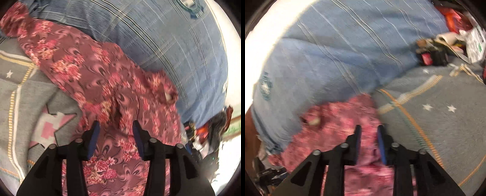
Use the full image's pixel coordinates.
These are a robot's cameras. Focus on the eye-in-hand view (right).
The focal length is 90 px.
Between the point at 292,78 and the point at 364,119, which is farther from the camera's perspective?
the point at 292,78

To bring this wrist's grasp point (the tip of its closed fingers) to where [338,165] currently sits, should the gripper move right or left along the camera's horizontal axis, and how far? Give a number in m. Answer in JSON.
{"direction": "left", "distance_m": 0.021}

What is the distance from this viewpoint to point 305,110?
10.63 inches

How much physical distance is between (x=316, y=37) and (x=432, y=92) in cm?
32.4

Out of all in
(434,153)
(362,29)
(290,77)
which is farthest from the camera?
(290,77)

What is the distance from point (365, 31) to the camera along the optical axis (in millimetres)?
187

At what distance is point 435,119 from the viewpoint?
0.124 meters

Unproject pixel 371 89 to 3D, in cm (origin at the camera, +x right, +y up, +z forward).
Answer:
(1.1, 3.7, 25.9)

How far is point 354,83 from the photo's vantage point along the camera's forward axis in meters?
0.245

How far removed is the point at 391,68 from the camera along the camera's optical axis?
0.767 feet

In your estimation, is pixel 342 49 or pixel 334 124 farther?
pixel 334 124

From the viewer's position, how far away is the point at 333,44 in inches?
7.68

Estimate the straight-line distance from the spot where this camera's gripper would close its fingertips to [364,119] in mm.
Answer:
57

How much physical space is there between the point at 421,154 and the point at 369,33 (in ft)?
0.851

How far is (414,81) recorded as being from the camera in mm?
212

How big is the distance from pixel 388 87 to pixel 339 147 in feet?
0.691

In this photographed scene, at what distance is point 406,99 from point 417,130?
7.8 cm

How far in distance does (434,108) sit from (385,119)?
4.16 inches

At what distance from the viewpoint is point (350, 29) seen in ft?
0.596

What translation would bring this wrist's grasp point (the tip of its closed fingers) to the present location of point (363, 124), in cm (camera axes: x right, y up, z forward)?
(-0.9, -0.7, 5.0)

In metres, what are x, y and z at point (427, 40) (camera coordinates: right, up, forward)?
(0.188, 0.194, 0.192)

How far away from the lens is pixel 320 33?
0.177 meters

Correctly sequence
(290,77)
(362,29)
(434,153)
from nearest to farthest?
(434,153)
(362,29)
(290,77)

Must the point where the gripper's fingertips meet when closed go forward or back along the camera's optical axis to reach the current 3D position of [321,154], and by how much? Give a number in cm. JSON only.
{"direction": "back", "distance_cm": 6.6}

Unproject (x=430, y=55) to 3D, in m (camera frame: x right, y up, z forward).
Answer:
(0.191, 0.141, 0.203)

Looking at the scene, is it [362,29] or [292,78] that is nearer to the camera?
[362,29]

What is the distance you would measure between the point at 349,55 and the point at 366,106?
0.135 meters
